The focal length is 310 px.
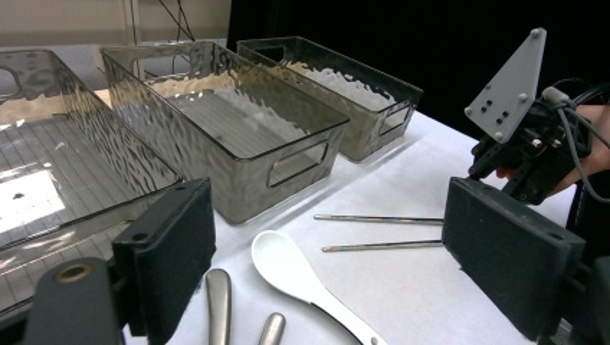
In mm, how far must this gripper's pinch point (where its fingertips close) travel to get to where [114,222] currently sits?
142

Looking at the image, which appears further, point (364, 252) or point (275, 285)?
point (364, 252)

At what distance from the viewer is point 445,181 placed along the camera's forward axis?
0.422 m

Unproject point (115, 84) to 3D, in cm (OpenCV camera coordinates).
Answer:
(-21.8, -10.3, 35.7)

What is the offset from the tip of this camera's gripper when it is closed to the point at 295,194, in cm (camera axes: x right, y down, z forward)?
(-2.0, 1.6, 22.5)

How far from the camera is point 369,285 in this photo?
0.871ft

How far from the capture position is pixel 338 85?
0.563 m

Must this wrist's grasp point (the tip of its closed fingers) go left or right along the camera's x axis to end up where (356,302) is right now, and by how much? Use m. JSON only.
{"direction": "right", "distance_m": 0.031}

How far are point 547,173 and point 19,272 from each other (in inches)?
15.02

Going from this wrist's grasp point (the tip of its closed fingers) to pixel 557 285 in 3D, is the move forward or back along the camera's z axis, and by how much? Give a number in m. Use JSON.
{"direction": "back", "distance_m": 0.050}

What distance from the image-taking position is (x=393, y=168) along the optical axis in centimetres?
42.1

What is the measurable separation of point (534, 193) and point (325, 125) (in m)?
0.215

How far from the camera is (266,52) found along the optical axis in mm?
549

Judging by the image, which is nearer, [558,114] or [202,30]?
[558,114]

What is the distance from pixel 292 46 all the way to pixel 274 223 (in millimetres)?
404

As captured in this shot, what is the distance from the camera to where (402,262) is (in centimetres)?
29.3

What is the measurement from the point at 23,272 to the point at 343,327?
19.2 centimetres

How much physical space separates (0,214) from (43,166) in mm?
64

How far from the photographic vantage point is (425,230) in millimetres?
335

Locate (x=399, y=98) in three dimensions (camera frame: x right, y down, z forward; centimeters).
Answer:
(14.9, -11.8, 49.5)

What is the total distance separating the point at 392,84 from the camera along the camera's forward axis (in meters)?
0.497

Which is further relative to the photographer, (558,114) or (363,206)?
(363,206)

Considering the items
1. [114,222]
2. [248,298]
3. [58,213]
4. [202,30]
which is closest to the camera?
[114,222]

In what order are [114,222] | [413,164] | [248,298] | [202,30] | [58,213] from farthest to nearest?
[202,30] > [413,164] > [58,213] > [248,298] > [114,222]

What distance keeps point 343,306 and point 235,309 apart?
0.079m

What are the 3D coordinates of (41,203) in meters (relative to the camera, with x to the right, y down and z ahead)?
(-0.220, 0.025, 0.258)

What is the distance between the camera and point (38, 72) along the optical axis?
0.330 m
